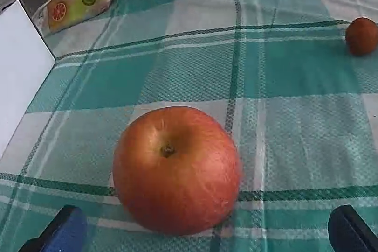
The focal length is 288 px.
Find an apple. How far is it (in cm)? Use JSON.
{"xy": [176, 168], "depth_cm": 12.1}
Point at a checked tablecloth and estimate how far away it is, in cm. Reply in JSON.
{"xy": [341, 130], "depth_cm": 17.0}
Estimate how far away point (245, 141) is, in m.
0.18
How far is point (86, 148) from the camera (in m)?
0.21
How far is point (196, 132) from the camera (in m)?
0.13
